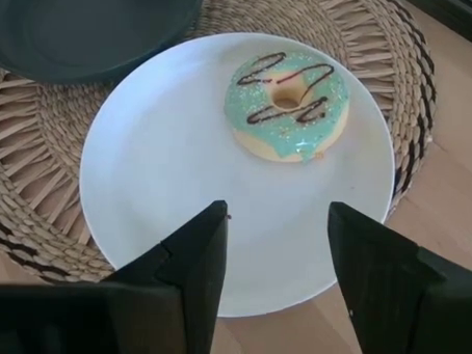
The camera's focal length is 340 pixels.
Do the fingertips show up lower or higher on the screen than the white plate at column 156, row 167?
lower
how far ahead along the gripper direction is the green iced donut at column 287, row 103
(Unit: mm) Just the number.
128
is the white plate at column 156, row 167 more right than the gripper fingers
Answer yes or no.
no
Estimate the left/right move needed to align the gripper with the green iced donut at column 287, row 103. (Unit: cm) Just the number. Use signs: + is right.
+1.4
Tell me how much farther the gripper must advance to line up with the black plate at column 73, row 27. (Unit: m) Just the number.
0.222
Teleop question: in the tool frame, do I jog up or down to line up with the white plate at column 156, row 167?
down
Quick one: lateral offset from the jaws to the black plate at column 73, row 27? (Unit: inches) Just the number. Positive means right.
-6.5
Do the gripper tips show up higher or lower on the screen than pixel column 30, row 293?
higher
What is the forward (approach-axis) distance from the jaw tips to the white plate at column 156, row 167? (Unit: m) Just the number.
0.120
